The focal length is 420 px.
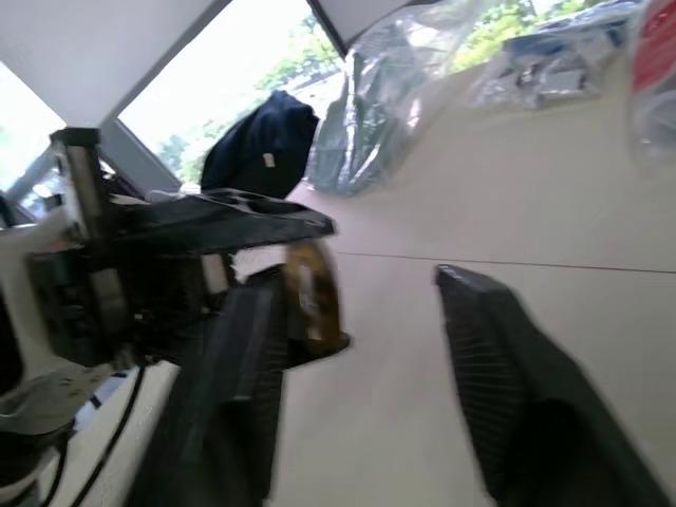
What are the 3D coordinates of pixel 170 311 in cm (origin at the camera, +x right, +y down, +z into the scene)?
(-5.5, 2.0, 14.2)

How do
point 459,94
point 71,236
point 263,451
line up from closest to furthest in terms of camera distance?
1. point 263,451
2. point 71,236
3. point 459,94

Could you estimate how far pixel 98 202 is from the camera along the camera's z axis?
0.122 meters

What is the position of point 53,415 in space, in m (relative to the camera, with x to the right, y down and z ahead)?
(-0.136, 0.080, 0.199)

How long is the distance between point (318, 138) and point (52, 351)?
0.488 metres

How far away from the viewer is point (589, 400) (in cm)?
6.1

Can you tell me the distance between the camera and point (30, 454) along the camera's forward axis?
0.682ft

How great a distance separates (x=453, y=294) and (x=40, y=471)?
9.71 inches

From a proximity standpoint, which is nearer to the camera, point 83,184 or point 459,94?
point 83,184

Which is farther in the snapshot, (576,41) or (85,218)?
(576,41)

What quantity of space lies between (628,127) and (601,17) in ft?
0.424

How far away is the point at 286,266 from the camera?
0.332 ft

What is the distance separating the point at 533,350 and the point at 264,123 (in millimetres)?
952

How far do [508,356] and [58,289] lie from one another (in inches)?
4.85

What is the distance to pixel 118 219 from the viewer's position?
0.128 m

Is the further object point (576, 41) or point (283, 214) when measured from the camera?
point (576, 41)

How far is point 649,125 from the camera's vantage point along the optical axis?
0.269 metres

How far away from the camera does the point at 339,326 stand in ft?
0.340

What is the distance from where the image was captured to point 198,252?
4.78 inches

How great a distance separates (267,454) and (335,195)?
0.502 meters

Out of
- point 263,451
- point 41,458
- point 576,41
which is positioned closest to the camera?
point 263,451

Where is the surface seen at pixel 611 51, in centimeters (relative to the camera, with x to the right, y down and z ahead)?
(24.1, -17.4, 35.6)

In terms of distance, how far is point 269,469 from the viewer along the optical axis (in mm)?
71
